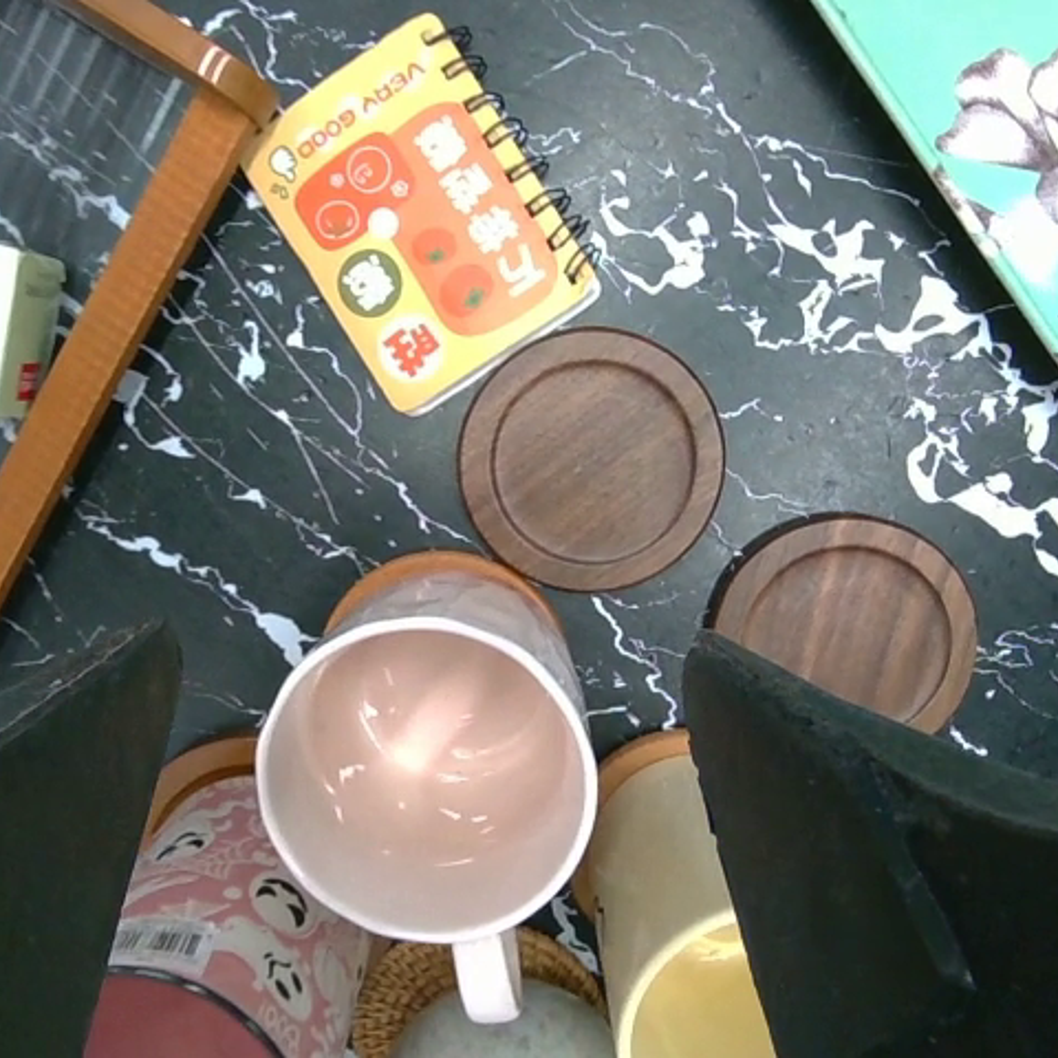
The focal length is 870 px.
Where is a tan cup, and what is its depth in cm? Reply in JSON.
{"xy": [679, 986], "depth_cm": 26.3}
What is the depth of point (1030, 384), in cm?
28.3
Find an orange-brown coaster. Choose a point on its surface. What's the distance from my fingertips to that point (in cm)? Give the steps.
Where the fingertips would meet: at (425, 645), depth ≈ 14.9 cm
Orange-brown coaster: at (591, 439), depth ≈ 29.2 cm
Forward = object depth − fingertip depth = 29.2 − 14.9 = 14.3 cm
Right of the fingertips ≈ 5.4 cm
Down from the fingertips ≈ -5.1 cm
Distance = √(forward² + right² + down²) = √(14.3² + 5.4² + (-5.1)²) = 16.1 cm
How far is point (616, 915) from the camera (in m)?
0.249
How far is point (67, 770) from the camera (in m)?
0.106
